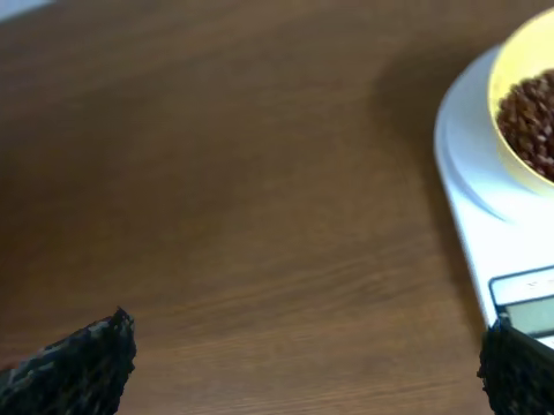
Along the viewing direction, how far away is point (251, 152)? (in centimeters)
It's about 33.9 cm away.
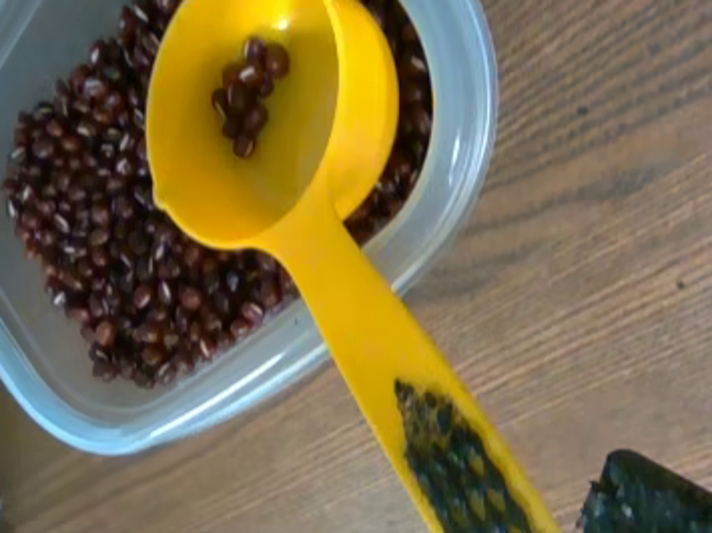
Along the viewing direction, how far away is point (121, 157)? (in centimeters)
It's about 18.4 cm away.
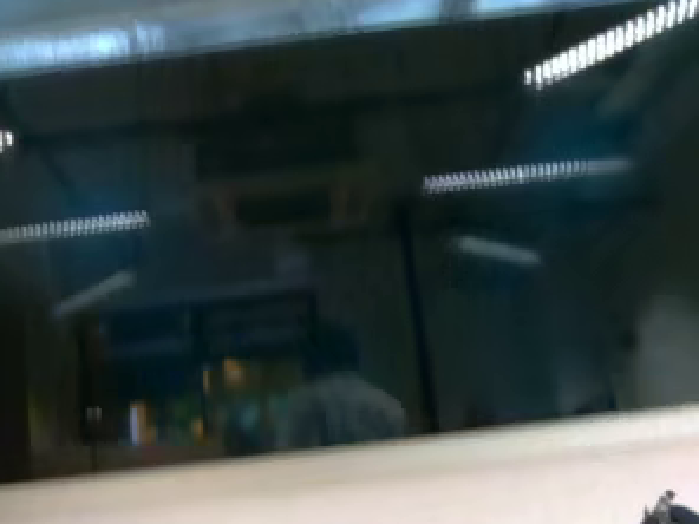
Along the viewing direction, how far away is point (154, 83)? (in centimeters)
It's about 87.3 cm away.
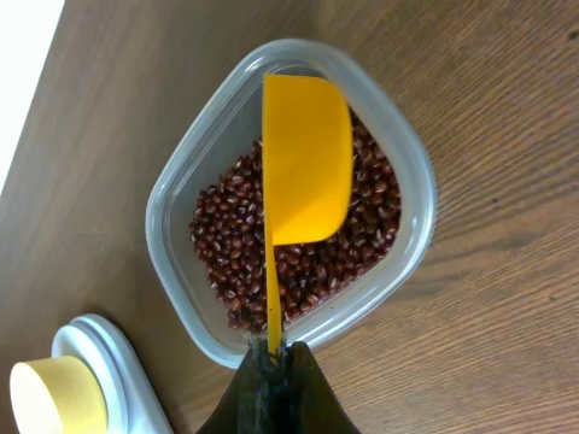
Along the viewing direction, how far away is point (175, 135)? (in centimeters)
It's about 32.3 cm away.
